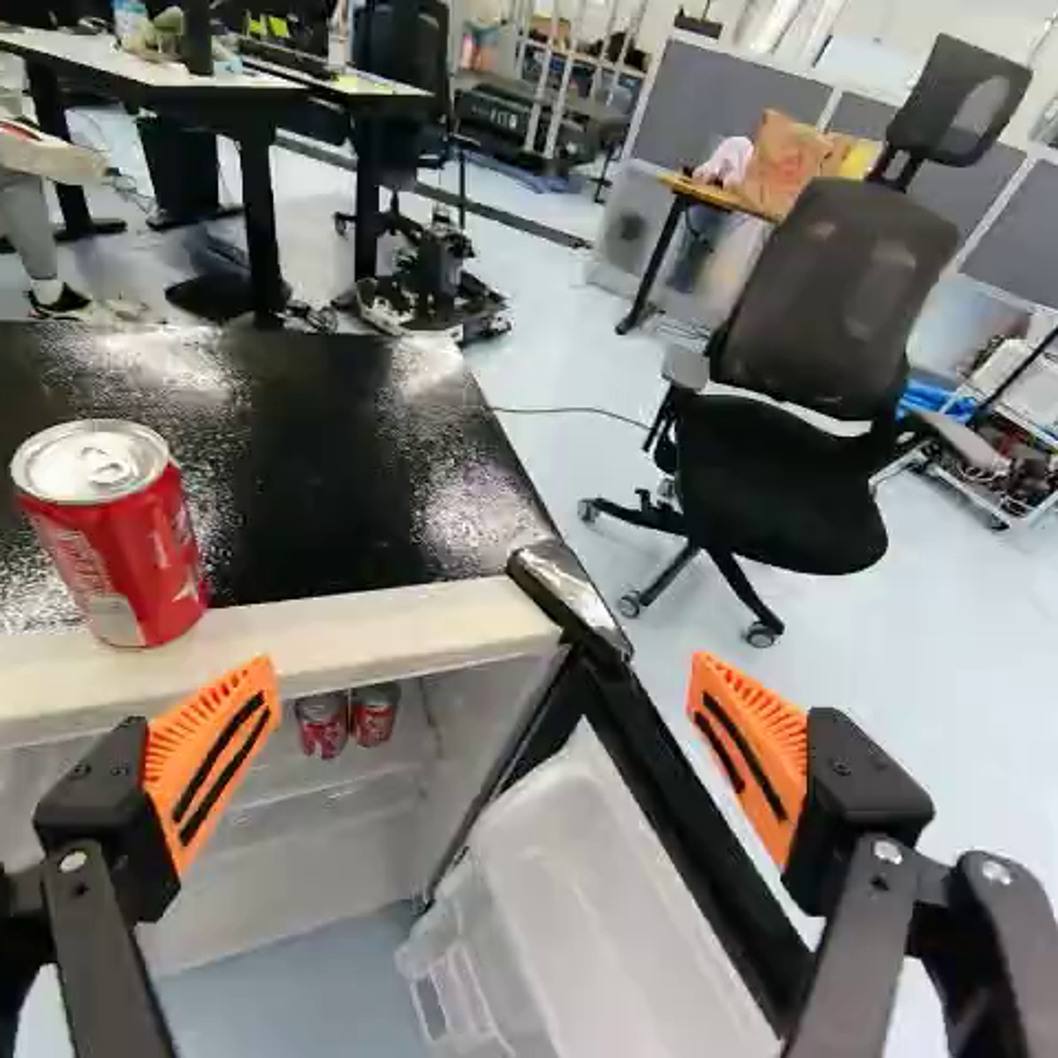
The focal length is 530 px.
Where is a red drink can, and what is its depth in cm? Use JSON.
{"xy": [122, 543], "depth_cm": 21.8}
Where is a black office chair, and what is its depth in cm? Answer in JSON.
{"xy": [818, 307], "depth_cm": 117.1}
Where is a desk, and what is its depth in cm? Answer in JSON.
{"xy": [155, 78], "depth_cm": 128.3}
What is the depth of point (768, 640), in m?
1.443
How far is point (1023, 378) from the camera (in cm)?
199.1
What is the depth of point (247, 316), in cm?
211.6
